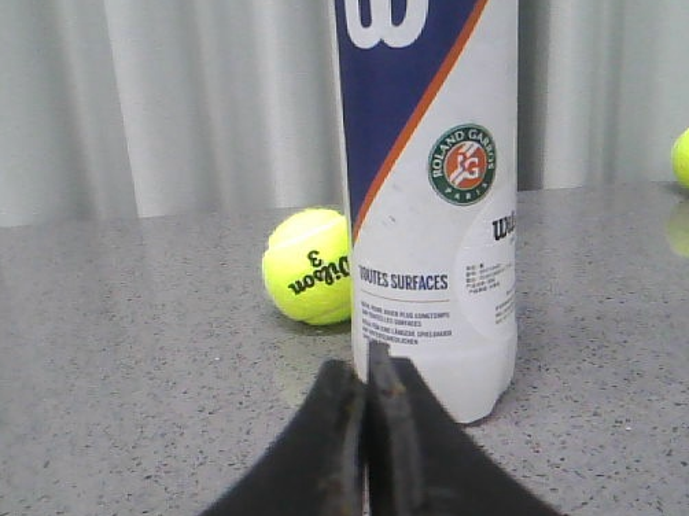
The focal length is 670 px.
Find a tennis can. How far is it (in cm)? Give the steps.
Pixel: (428, 170)
Opposite edges: (345, 188), (516, 188)
Apparent size = 516 - 345 = 171 px
Actual size: about 6.8 cm
Distance = focal length * actual size / apparent size = 670 * 6.8 / 171 = 26.6 cm
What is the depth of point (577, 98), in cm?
64.7
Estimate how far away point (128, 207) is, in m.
0.690
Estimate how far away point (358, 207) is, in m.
0.269
